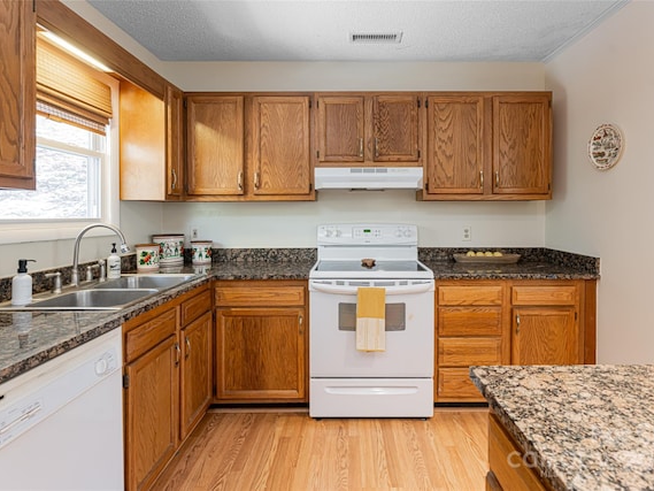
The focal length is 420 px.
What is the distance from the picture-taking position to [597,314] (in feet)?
8.37

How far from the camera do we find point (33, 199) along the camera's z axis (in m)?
2.07

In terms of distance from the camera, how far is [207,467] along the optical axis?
2.12 metres

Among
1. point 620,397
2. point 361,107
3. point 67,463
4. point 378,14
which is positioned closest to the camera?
point 620,397

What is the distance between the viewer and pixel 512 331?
8.57 feet

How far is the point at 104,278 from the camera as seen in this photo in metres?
2.37

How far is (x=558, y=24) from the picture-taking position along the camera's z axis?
2534mm

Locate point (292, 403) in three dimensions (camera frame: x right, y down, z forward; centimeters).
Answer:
(-22, 102, 275)

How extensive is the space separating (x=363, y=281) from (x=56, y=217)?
5.55ft

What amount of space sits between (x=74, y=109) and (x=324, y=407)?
2.19m

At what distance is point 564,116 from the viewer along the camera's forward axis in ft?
9.43

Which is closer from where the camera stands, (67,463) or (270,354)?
(67,463)

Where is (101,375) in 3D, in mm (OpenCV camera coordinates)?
(-769, 444, 1471)

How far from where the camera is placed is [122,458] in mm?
1611

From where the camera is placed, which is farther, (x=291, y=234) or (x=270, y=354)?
(x=291, y=234)

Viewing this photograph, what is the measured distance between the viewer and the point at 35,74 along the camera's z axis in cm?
154

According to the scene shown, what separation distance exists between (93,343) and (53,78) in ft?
4.60

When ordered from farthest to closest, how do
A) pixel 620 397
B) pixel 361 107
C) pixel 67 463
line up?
1. pixel 361 107
2. pixel 67 463
3. pixel 620 397

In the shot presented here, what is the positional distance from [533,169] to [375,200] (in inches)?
45.0

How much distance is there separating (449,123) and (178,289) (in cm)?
207

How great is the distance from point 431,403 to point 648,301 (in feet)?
4.26

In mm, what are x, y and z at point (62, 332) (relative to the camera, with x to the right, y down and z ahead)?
(-816, 270, 1334)

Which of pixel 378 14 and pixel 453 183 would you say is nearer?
pixel 378 14
